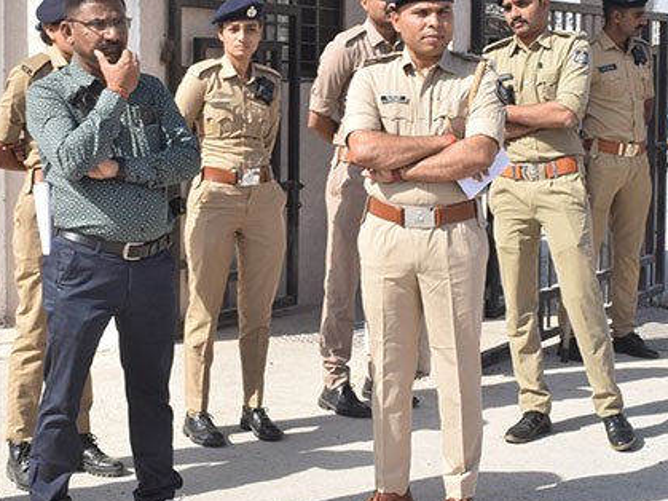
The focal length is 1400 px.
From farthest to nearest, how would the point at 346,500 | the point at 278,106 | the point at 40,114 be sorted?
the point at 278,106 → the point at 346,500 → the point at 40,114

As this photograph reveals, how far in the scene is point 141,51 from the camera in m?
8.44

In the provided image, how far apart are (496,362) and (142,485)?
372cm

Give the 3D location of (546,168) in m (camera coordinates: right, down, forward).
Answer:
(1.02, -0.39, 6.73)

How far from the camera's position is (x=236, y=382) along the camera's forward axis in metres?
7.84

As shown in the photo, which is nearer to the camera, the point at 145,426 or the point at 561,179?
the point at 145,426

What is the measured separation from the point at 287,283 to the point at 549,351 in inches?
74.3

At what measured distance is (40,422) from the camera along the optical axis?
4853 millimetres

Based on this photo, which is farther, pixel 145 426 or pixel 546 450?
pixel 546 450

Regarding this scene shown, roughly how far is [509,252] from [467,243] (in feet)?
5.62

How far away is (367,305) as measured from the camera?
212 inches

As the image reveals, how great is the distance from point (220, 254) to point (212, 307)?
9.8 inches

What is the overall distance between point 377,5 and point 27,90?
89.1 inches

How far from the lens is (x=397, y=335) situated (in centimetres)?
534

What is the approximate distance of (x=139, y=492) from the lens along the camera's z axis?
520 cm

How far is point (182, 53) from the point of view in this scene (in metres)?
8.81

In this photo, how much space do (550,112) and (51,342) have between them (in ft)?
9.33

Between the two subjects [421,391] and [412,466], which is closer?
[412,466]

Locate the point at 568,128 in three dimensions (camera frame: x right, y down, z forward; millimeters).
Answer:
(1138, -593, 6798)

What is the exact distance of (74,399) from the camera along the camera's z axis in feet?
16.0

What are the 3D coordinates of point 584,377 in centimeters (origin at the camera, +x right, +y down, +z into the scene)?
(145, 73, 815)

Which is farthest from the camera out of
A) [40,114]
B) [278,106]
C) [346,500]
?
[278,106]

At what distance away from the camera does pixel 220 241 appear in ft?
21.5
